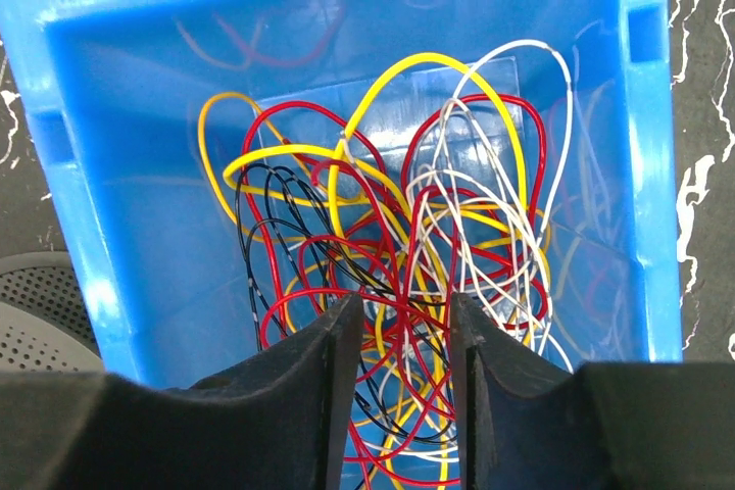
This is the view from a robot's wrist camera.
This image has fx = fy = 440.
(1) Moving the blue bin located at x=124, y=61 the greatest distance sideways to touch a side border, which border, right or left, would it touch?
Solution: right
(2) Would rotating the camera to the right push the grey perforated spool located at x=36, y=286 further from the centre of view?
Solution: yes
